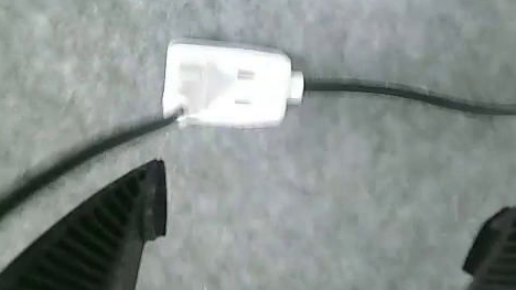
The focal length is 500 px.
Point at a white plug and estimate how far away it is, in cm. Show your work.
Pixel: (239, 86)
Endpoints: (230, 126), (237, 46)
Span in the image = √((237 − 230)² + (126 − 46)²) = 80 px
Physical span ≈ 3.3 cm
Distance = focal length × physical span ÷ span in the image = 500 × 3.3 ÷ 80 = 20.6 cm
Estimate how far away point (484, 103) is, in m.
0.225
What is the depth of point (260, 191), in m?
0.232
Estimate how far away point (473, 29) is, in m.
0.214
